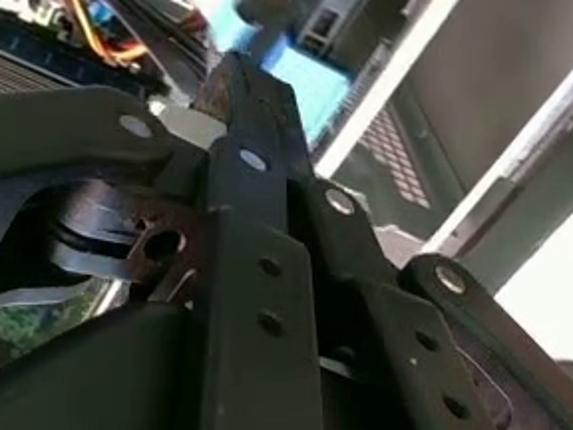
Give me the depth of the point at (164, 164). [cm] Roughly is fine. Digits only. 11
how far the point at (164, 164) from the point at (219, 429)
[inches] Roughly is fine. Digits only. 2
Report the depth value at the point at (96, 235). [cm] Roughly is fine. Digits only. 11
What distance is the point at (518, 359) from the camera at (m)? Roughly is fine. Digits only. 0.11
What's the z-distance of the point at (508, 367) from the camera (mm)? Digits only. 111
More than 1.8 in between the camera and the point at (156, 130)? yes
